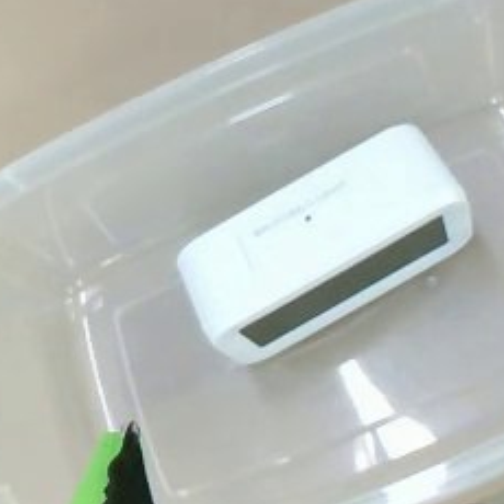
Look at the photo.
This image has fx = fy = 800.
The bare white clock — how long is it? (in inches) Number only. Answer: 5.2
